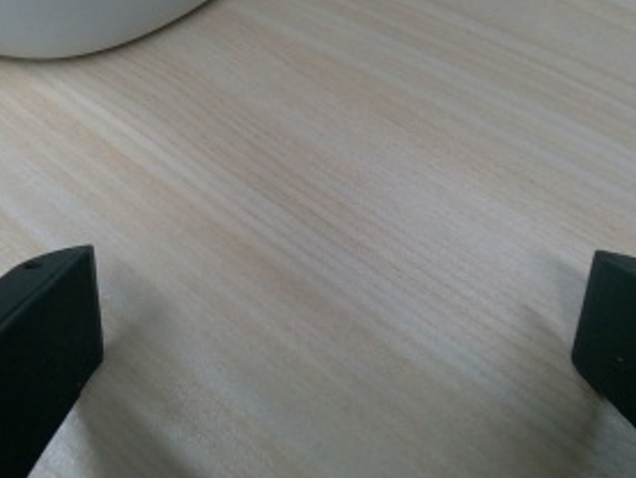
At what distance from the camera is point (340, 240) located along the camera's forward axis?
11.1cm

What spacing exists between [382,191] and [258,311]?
0.131 ft

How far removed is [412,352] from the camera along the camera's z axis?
0.332 ft

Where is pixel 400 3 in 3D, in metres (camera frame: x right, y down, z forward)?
(0.024, -0.068, 0.145)

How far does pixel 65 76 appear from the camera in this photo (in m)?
0.126

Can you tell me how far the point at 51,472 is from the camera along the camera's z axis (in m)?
0.087

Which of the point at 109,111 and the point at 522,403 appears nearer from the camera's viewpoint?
the point at 522,403

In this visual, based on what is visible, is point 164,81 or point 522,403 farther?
point 164,81

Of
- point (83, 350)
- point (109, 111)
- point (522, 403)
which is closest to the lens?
point (83, 350)

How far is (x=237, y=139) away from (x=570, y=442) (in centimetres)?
9.4

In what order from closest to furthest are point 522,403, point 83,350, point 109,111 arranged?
point 83,350 < point 522,403 < point 109,111

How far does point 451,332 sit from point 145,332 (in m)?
0.062

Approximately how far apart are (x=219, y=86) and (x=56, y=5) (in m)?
0.041

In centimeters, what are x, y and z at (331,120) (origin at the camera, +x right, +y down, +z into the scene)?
(0.3, -3.0, 12.5)

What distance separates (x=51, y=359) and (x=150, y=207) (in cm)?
5.1

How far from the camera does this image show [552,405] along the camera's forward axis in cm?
9.9

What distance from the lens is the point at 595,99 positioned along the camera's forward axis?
0.132 metres

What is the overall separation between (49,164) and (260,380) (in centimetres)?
7.2

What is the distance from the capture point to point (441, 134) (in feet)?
0.410

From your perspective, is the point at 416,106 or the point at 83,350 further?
the point at 416,106

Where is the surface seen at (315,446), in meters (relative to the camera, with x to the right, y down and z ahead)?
(-0.001, 0.038, 0.092)

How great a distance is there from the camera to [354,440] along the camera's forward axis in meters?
0.093

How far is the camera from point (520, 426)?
96 mm
